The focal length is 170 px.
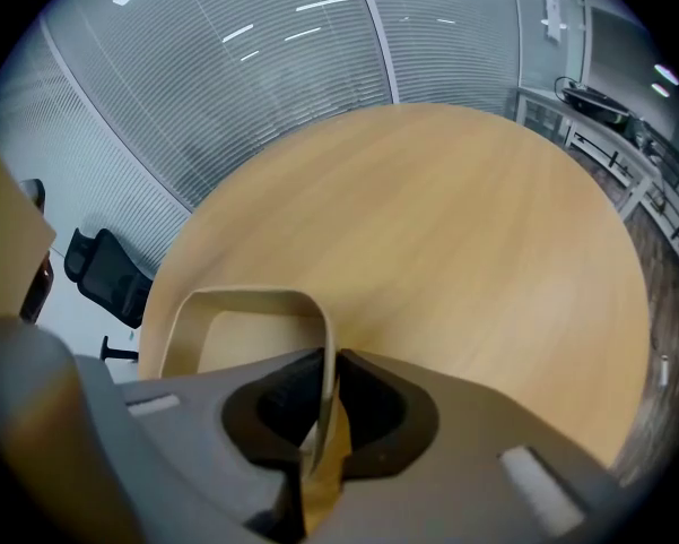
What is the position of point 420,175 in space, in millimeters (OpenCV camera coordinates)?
(113, -132, 203)

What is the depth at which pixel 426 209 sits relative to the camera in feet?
0.57

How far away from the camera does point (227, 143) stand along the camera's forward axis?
509 mm

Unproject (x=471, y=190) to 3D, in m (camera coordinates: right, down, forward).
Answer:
(0.163, -0.099, 0.167)

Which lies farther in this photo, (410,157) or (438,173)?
(410,157)

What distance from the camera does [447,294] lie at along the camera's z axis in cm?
12.6

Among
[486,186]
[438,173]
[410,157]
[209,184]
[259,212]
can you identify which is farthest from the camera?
[209,184]

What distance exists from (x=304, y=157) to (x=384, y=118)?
0.27 metres

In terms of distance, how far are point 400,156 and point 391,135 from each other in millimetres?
114

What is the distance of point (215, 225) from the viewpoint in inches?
12.92

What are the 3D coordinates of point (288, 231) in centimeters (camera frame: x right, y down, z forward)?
(-6.9, -5.5, 22.3)

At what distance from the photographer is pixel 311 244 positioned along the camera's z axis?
0.647 feet

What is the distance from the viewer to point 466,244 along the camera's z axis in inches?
5.51

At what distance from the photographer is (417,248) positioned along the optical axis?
6.07 inches

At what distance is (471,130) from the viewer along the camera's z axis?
23.6 cm

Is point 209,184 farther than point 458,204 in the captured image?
Yes

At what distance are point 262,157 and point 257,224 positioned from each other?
42.3 centimetres

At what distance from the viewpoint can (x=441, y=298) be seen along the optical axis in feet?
0.41

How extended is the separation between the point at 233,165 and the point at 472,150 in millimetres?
825

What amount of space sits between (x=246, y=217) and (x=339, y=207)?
0.19 meters

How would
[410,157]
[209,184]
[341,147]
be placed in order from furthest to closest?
[209,184] > [341,147] > [410,157]

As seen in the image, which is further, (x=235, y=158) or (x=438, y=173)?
(x=235, y=158)

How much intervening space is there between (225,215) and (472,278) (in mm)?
451
